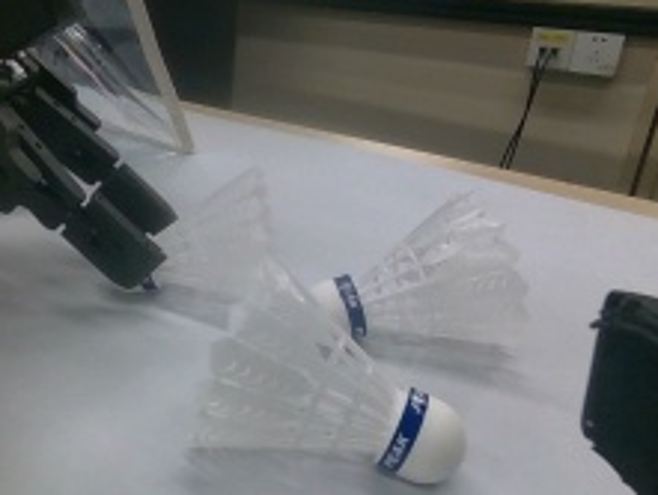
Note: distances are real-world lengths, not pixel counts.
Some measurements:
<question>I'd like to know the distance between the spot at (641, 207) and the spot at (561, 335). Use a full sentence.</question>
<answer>The spot at (641, 207) and the spot at (561, 335) sit about 262 mm from each other.</answer>
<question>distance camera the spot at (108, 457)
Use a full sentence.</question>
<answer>The estimated depth of the spot at (108, 457) from the camera is 193 mm.</answer>
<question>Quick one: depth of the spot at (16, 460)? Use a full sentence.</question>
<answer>In camera coordinates, the spot at (16, 460) has a depth of 186 mm.</answer>
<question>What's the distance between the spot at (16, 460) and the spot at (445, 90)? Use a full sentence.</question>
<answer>A string stretched from the spot at (16, 460) to the spot at (445, 90) would measure 1406 mm.</answer>
